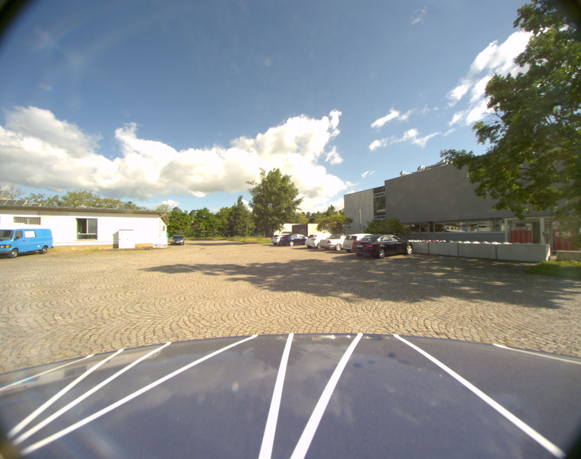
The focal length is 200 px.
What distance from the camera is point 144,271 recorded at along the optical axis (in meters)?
10.1

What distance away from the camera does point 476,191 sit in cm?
1010

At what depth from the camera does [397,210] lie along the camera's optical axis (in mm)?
27022

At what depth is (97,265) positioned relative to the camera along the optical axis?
11.8 metres

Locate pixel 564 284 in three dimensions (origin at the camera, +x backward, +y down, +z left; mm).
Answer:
(-6403, 1643, -8581)

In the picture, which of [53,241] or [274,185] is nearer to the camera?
[53,241]

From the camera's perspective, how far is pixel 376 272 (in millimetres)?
8872

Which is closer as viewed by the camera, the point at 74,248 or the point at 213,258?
the point at 213,258

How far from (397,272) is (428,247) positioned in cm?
660

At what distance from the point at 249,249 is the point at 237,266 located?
31.2ft

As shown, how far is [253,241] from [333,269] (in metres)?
30.2

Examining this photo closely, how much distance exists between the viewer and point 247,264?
1261 cm

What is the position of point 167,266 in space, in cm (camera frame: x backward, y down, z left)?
(-1191, 200, 728)

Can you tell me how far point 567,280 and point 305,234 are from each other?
49.4 meters

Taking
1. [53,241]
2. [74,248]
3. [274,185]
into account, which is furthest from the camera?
[274,185]

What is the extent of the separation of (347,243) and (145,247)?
2198 centimetres

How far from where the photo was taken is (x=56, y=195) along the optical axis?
53.7 m

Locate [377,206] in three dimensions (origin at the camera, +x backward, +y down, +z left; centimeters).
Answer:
(-3078, -386, -1291)

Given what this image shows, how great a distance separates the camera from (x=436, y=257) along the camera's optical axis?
12912mm

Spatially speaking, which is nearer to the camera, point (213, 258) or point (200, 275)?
point (200, 275)

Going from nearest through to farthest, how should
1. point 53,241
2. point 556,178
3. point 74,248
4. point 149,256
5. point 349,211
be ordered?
point 556,178
point 149,256
point 53,241
point 74,248
point 349,211

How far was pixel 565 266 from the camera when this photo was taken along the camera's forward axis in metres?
8.45

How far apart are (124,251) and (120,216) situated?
449 centimetres
